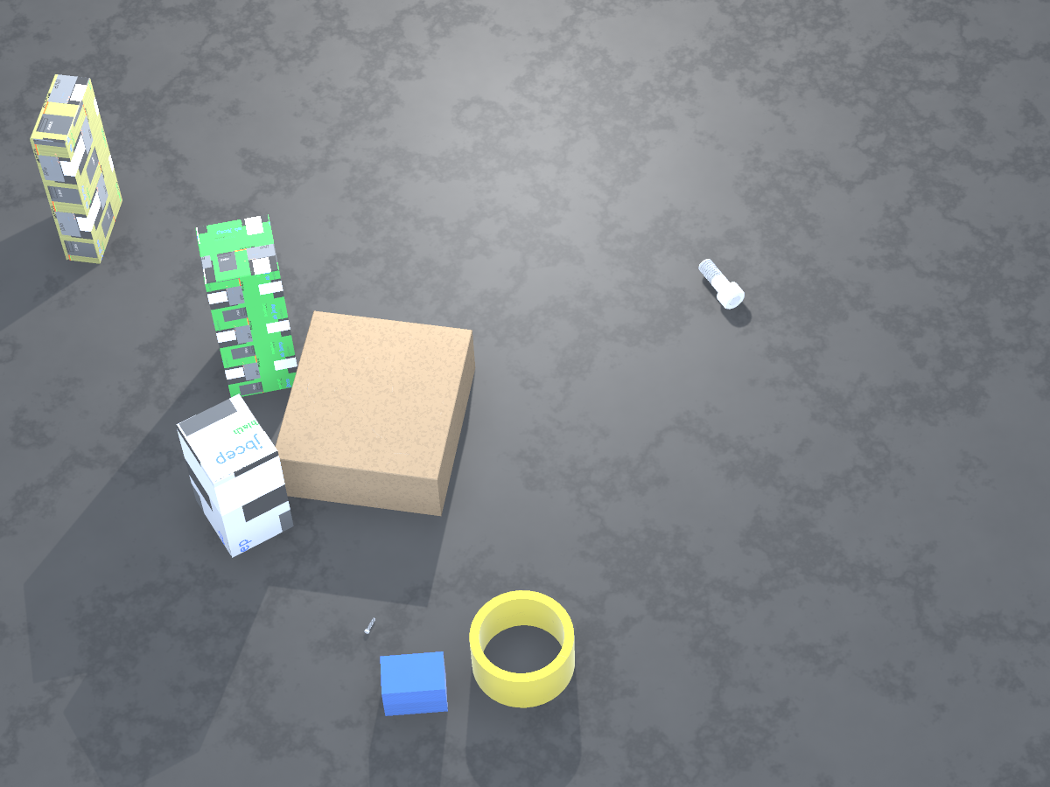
(1) I want the one farther from the camera, the block located at <413, 684> or the spot at pixel <1011, 54>.
[1] the spot at pixel <1011, 54> [2] the block located at <413, 684>
Solution: [1]
(2) The spot at pixel <391, 371> closer than 1 meter to the lens?
[1] Yes [2] No
Solution: [2]
(3) What is the Euclidean distance between the box located at <76, 168> and the block located at <413, 684>?
[1] 0.63 meters [2] 0.96 meters
Solution: [1]
(4) Say the depth of the box located at <76, 168>.
[1] 10.69 meters [2] 2.29 meters [3] 23.09 meters [4] 4.95 meters
Solution: [2]
(5) What's the z-distance of the spot at pixel <225, 345> from the camera?
[1] 2.23 meters [2] 4.67 meters [3] 3.23 meters [4] 6.75 meters
Solution: [1]
(6) From where this photo was taken, how far away is the spot at pixel <902, 696>?
[1] 3.47 meters [2] 5.78 meters [3] 2.09 meters
Solution: [3]
